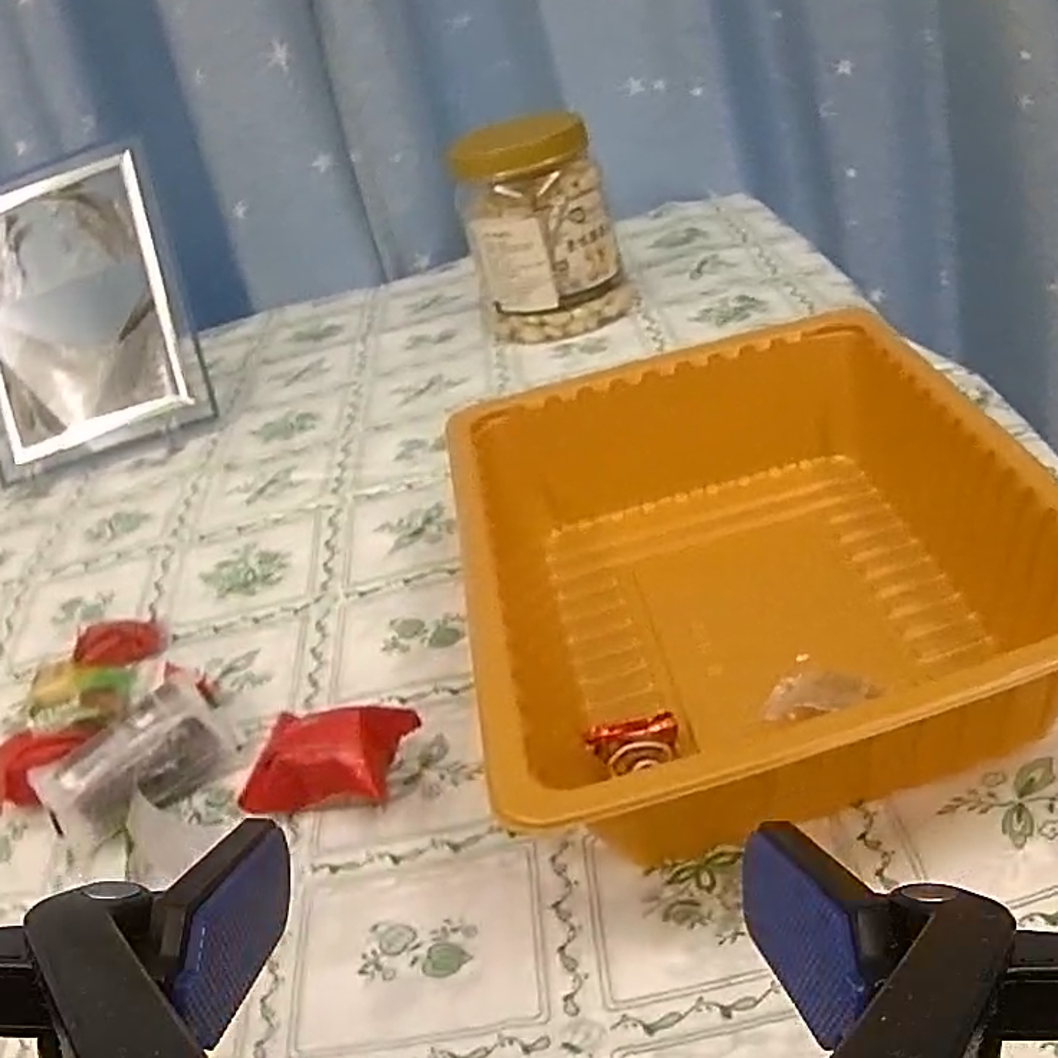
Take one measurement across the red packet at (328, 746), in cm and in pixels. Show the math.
True span ≈ 3.5 cm
Endpoints: (325, 711), (333, 804)
Span in pixels = √((333 - 325)² + (804 - 711)²) = 93 px
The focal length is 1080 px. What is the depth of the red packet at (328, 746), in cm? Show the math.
Distance = focal length · true span / span in pixels = 1080 · 3.5 / 93 = 40.6 cm
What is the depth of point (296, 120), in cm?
84.7
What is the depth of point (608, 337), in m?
0.689
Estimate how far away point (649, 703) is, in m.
0.407
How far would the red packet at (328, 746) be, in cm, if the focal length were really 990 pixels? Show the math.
Distance = focal length · true span / span in pixels = 990 · 3.5 / 93 = 37.3 cm
